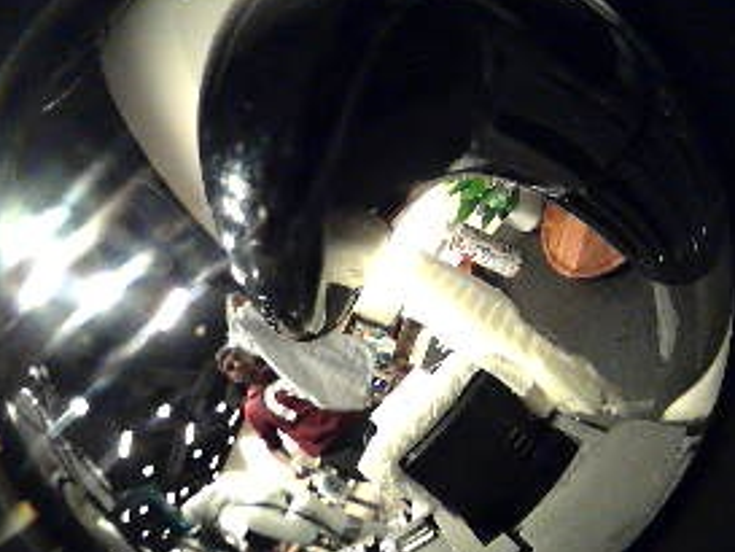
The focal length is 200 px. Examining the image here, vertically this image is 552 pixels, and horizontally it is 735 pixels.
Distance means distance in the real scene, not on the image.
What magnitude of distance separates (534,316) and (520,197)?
25.0 cm

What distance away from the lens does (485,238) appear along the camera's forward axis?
445mm

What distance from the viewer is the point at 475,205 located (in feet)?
1.453

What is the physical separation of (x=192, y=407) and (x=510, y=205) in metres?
5.475

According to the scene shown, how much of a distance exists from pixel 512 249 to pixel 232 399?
238.59 inches

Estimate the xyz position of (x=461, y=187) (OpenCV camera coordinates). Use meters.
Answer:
(0.217, -0.205, 0.425)

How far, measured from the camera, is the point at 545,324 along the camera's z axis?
0.274 metres

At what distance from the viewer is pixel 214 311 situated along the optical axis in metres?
3.221

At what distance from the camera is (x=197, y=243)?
9.149ft

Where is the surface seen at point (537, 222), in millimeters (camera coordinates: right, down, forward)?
(385, -125, 373)

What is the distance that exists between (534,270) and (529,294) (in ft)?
0.183

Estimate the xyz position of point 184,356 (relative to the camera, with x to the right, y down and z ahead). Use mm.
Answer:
(-3265, 1417, 2651)

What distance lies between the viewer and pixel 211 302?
3.135 metres

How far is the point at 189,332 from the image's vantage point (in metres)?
2.754

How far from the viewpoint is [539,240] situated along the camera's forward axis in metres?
0.371

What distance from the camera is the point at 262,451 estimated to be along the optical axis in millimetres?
3938
